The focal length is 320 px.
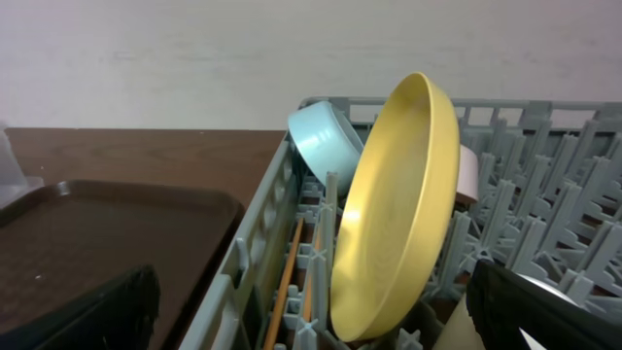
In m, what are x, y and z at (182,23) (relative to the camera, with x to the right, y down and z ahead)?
(-0.215, -0.255, 0.535)

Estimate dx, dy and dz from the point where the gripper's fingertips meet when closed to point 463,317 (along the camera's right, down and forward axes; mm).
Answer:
(82, 41, 71)

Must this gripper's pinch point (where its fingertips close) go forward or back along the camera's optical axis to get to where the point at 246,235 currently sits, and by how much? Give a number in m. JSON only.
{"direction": "forward", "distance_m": 0.125}

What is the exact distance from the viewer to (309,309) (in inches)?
10.09

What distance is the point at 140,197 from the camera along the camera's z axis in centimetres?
43.0

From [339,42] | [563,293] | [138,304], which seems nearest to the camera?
[138,304]

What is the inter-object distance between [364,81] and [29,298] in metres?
0.524

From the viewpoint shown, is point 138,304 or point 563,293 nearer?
point 138,304

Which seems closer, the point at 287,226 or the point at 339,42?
the point at 287,226

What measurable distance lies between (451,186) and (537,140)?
0.425 metres

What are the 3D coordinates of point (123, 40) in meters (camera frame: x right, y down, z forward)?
(-0.329, -0.238, 0.558)

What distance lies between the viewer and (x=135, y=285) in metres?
0.083

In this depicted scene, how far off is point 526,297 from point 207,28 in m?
0.582

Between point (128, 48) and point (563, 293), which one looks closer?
point (563, 293)

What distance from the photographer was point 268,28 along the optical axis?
1.722 feet

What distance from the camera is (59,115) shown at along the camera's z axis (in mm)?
647

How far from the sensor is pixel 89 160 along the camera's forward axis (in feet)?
1.743

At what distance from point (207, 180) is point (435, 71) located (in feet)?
1.359

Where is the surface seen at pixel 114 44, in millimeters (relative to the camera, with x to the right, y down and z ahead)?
(-350, -233, 564)

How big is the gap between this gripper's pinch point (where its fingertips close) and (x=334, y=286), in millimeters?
181

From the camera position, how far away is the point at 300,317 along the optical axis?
0.252 m

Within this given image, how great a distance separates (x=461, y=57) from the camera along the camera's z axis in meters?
0.518

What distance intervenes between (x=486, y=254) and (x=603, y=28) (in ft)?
1.451

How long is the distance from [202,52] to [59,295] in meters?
0.422

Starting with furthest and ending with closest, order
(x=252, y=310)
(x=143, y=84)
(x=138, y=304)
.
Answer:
(x=143, y=84) → (x=252, y=310) → (x=138, y=304)

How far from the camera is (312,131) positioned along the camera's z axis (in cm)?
34.1

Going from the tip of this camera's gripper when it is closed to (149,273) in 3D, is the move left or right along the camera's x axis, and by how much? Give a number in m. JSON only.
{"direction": "left", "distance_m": 0.046}
